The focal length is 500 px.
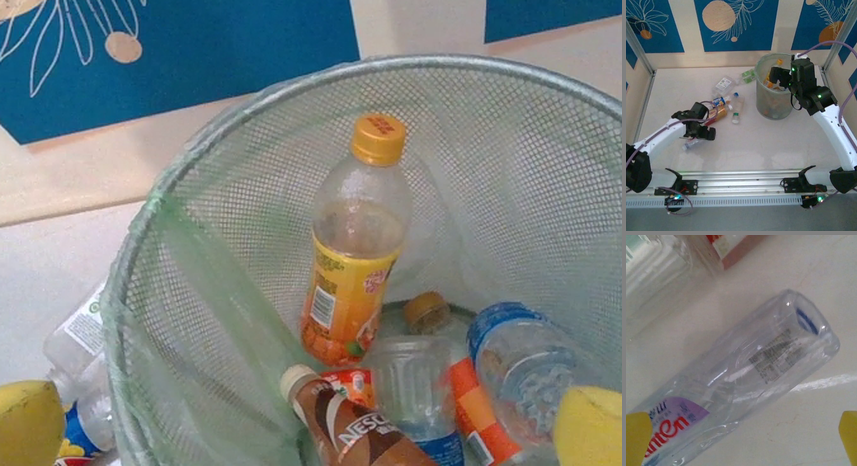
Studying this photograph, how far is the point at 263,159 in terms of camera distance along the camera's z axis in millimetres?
303

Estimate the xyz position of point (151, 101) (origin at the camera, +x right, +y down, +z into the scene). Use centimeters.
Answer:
(-17.6, -14.6, 54.4)

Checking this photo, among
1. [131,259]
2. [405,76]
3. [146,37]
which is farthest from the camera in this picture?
[146,37]

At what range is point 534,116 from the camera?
0.269 meters

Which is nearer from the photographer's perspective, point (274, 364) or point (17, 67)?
point (274, 364)

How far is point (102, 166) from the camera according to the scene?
2.052 feet

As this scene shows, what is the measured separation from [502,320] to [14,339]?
1.794 ft

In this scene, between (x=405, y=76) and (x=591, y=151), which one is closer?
(x=591, y=151)

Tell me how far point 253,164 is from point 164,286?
9.0cm

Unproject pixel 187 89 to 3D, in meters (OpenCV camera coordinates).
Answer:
(-0.134, -0.155, 0.533)

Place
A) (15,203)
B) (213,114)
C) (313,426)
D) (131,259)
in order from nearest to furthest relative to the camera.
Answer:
(131,259) → (313,426) → (213,114) → (15,203)

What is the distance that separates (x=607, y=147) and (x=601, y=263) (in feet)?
0.226

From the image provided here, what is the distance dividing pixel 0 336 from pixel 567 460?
2.177 feet

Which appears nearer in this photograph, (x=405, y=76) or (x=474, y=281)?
(x=405, y=76)

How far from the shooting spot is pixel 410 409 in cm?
36.5

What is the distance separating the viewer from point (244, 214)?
318 mm

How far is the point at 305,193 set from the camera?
332mm

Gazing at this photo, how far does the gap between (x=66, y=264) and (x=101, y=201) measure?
99 millimetres

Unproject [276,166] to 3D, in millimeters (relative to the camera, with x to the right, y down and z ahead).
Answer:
(-21, -41, 311)

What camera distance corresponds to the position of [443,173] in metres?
0.330

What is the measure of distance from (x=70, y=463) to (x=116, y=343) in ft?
0.995

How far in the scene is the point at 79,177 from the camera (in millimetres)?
639

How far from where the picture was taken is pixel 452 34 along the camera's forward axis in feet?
1.611
